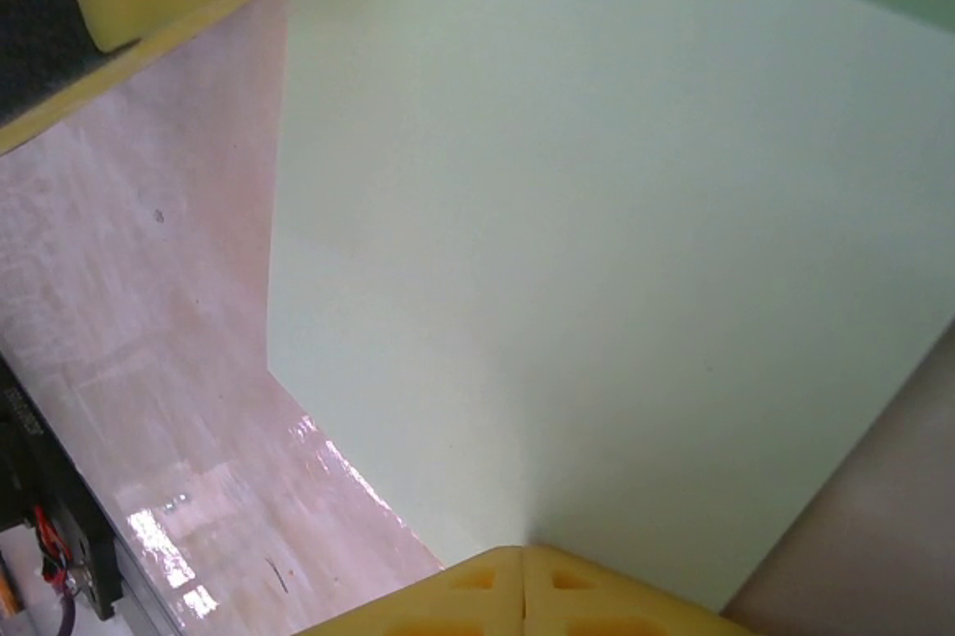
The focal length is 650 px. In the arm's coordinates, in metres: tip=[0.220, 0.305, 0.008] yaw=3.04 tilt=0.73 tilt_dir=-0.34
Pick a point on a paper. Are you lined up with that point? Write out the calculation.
Paper: at (621, 233)
Where the gripper would land, going straight down: (529, 581)
Error right in the image ≈ 0.015 m
Error up in the image ≈ 0.052 m
Image right, in the arm's axes = (cos(yaw), sin(yaw)) = (cos(3.04), sin(3.04)) = (-0.995, 0.101)
Image up, in the arm's axes = (-sin(yaw), cos(yaw)) = (-0.101, -0.995)
Move = error right * image right + error up * image up = 0.015 * (-0.995, 0.101) + 0.052 * (-0.101, -0.995) = (-0.020, -0.050) m
Goal = tip + move = (0.220, 0.305) + (-0.020, -0.050) = (0.200, 0.255) m
Distance to move = sqrt((-0.020)^2 + (-0.050)^2) = 0.054 m
Lined up (within 0.02 m)? 0.054 >= 0.02, so no
